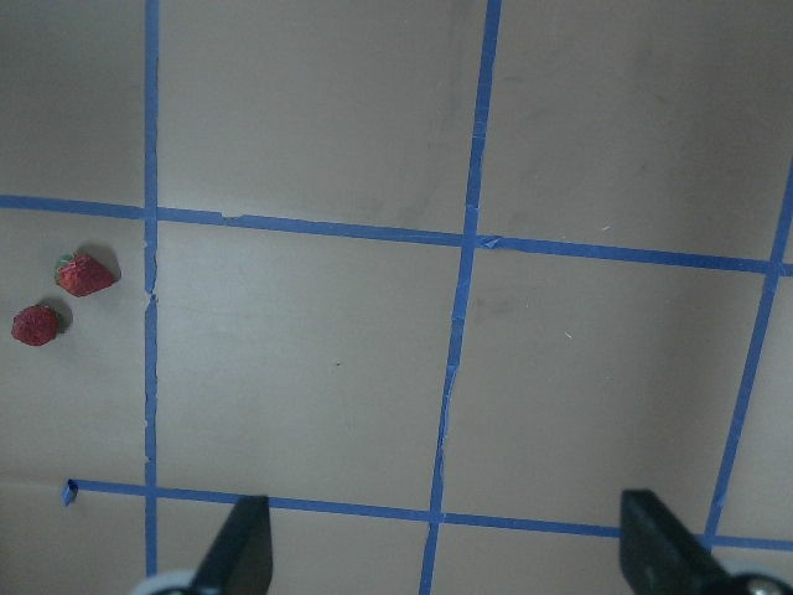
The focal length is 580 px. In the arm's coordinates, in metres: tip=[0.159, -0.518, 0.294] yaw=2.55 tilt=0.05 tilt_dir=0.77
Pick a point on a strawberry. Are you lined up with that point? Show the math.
Strawberry: at (81, 275)
Spot straight below the gripper: (421, 315)
Gap right in the image ≈ -0.249 m
Gap up in the image ≈ 0.041 m
Image right, in the arm's axes = (cos(yaw), sin(yaw)) = (cos(2.55), sin(2.55)) = (-0.830, 0.558)
Image up, in the arm's axes = (-sin(yaw), cos(yaw)) = (-0.558, -0.830)
Move = gap right × image right + gap up × image up = -0.249 × (-0.830, 0.558) + 0.041 × (-0.558, -0.830) = (0.184, -0.173) m
New position = tip + move = (0.159, -0.518) + (0.184, -0.173) = (0.343, -0.691) m
Distance to move = √(0.184² + (-0.173)²) = 0.253 m
Lined up (within 0.02 m)? 0.253 ≥ 0.02, so no
